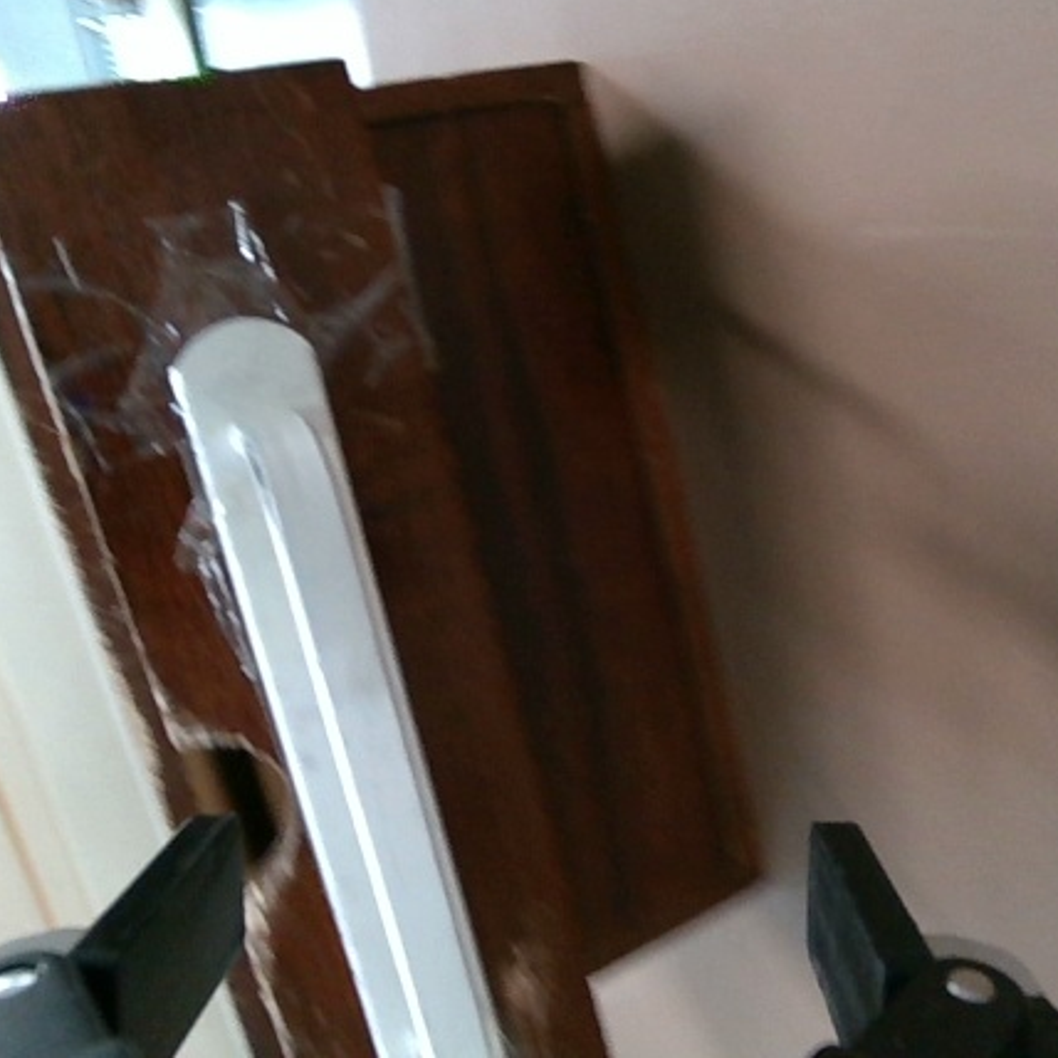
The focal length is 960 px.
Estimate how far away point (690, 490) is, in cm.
38.4
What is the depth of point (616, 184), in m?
0.359
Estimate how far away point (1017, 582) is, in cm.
23.9
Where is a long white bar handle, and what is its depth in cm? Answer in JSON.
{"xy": [322, 663], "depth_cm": 20.3}
